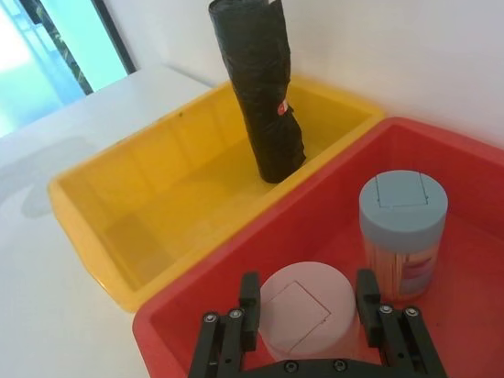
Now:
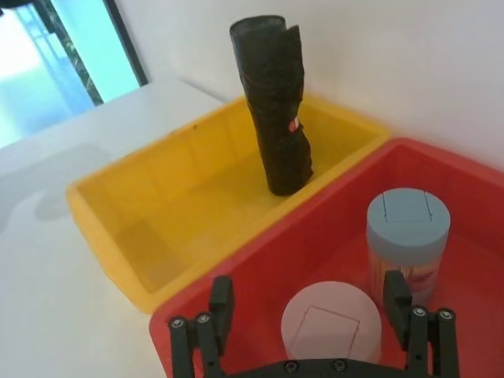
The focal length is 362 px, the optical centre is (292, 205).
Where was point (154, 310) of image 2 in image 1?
[138, 308]
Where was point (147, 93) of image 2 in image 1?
[134, 81]
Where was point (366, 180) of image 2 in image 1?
[359, 163]
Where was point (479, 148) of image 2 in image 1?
[478, 125]
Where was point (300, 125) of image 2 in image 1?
[289, 108]
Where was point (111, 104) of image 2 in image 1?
[97, 94]
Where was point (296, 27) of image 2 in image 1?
[278, 1]
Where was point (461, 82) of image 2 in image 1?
[457, 54]
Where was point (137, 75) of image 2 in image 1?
[125, 64]
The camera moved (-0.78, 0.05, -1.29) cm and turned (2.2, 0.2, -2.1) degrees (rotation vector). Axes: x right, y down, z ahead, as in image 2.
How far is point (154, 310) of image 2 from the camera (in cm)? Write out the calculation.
Same point in image 1: (138, 308)
Lens distortion: small
Without the rotation = (138, 308) rotated by (-2.2, -0.2, 2.1) degrees = (131, 318)
Parallax in x = 131 - 154 = -23 px
Pixels from centre = 131 - 292 = -161 px
Depth = (focal length * move right - pixels from centre * move ahead) / parallax = (362 * (-0.78) - (-161) * (-1.29)) / (-23) = (-282.36 - 207.69) / (-23) = -490.05 / (-23) = 21.3 cm
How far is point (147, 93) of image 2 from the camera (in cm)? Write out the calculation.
Same point in image 1: (134, 81)
Lens distortion: small
Without the rotation = (134, 81) rotated by (-2.2, -0.2, 2.1) degrees = (139, 91)
Parallax in x = 139 - 147 = -8 px, too small to triangulate
Estimated depth: about 59.0 cm
